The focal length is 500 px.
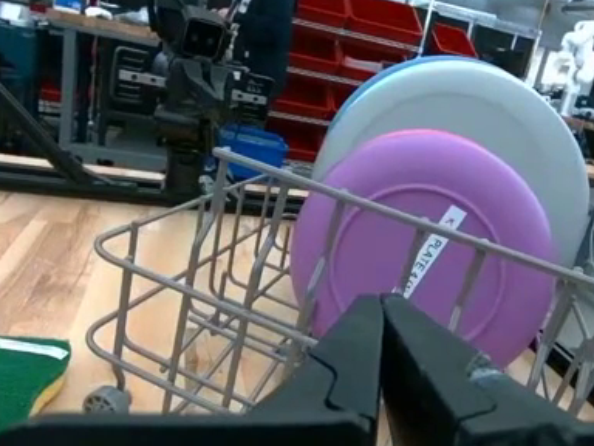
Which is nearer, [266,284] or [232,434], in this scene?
[232,434]

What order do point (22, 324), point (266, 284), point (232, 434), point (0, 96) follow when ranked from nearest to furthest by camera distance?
point (232, 434)
point (22, 324)
point (266, 284)
point (0, 96)

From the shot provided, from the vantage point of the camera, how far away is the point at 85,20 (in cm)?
227.3

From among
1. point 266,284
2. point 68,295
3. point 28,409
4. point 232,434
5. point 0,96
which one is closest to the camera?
point 232,434

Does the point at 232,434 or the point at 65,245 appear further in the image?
the point at 65,245

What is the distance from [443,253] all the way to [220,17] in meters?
0.412

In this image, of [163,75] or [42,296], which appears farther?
[163,75]

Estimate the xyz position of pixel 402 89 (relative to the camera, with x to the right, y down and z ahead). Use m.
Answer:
(0.107, -0.135, 0.497)

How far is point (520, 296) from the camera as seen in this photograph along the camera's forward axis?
33.3cm

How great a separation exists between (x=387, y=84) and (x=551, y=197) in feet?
0.646

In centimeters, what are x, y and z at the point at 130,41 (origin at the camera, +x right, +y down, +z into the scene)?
(-75.8, -83.5, 234.3)

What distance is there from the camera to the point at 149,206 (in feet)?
2.425

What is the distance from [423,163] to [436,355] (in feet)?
0.916

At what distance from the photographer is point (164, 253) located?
59.5 cm

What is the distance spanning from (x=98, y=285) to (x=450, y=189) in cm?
35.1

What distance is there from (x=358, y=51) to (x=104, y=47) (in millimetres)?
1758

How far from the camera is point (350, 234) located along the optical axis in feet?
1.126

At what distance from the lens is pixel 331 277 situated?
1.139ft

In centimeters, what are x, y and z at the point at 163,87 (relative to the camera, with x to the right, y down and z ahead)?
(-15.3, -15.6, 58.8)

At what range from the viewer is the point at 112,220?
2.187 ft

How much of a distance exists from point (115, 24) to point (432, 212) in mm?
2337

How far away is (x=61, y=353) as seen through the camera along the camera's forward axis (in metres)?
0.362

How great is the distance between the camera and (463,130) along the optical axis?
18.05 inches
